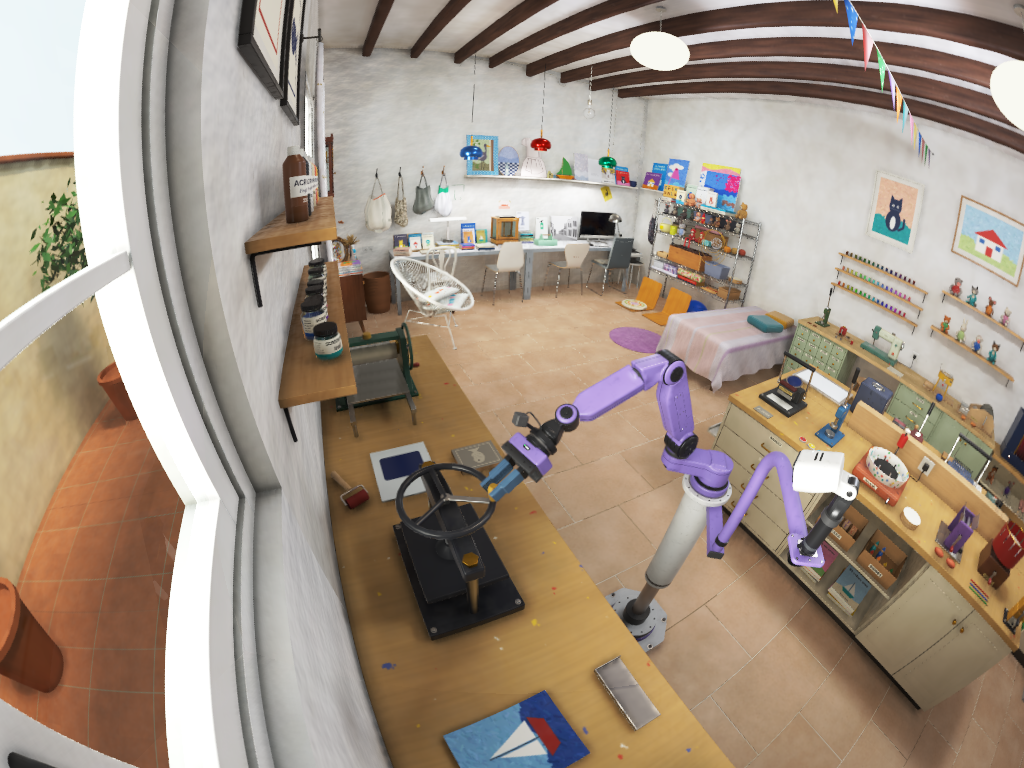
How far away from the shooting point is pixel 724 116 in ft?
13.01

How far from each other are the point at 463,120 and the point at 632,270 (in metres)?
3.54

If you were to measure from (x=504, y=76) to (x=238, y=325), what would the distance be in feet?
17.76

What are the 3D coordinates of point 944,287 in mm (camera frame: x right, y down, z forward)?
(4243, -947, 2083)

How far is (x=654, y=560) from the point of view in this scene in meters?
1.29

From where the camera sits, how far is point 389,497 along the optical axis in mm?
1139

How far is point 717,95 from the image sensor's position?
3.84 m

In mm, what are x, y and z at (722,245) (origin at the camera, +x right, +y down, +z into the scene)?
(2836, -1866, 4568)

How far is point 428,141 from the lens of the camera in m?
4.25

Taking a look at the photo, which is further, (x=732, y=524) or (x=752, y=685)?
(x=752, y=685)

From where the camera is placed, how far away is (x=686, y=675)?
1318 millimetres

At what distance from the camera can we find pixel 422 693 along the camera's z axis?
2.125 feet

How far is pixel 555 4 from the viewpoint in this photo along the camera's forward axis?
7.295 ft

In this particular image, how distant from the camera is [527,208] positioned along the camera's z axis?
5284 millimetres

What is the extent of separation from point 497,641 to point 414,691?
0.23m

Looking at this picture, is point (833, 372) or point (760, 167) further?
point (760, 167)

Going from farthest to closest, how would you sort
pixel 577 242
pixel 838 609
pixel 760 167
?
pixel 577 242 > pixel 760 167 > pixel 838 609

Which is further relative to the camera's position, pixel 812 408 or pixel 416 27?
pixel 416 27

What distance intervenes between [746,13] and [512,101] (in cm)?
349.3

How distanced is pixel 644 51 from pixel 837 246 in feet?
9.95

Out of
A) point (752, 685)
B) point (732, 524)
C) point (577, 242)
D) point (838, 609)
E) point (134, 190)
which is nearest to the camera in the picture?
point (134, 190)

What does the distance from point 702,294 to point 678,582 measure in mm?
4643

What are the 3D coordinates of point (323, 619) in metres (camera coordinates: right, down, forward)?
(-0.339, 0.424, 0.565)
